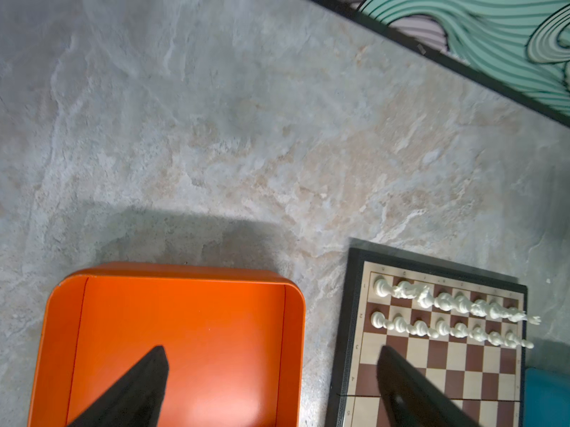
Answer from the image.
How far the fingers are from the orange tray at (225,317)?
Distance from the fingertips to the orange tray at (225,317): 0.157 meters.
